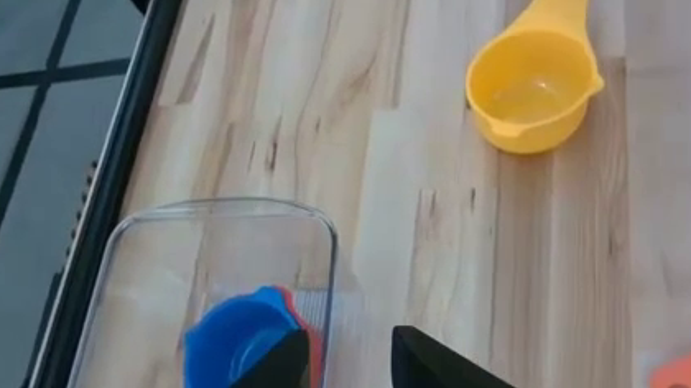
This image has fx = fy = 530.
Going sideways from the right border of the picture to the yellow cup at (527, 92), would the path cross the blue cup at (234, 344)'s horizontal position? No.
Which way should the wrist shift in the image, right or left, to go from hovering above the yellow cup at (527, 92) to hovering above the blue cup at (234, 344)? Left.
